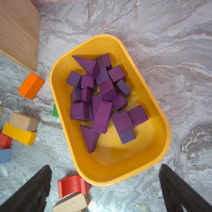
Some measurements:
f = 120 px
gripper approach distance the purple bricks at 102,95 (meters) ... 0.159
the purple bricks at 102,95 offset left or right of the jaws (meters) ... 0.005 to the left
